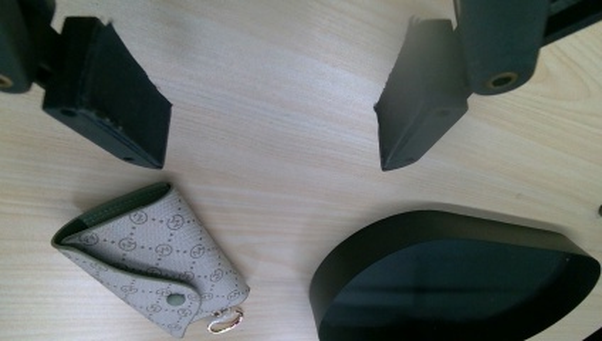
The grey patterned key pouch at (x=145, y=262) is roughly 6 cm across.
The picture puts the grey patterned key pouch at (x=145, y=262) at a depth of 17 cm.
